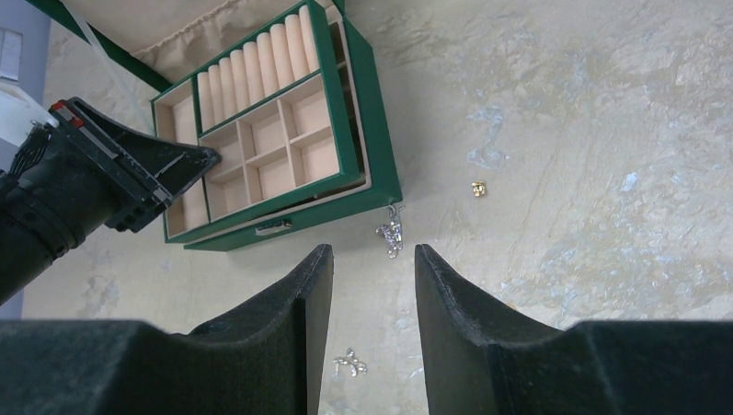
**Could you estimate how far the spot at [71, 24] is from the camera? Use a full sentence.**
The depth of the spot at [71, 24] is 14.8 inches.

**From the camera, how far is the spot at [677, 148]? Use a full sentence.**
The camera is separated from the spot at [677, 148] by 11.3 inches.

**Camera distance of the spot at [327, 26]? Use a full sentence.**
The depth of the spot at [327, 26] is 13.3 inches.

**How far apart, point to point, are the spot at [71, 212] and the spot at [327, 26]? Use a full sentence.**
The distance from the spot at [71, 212] to the spot at [327, 26] is 9.3 inches.

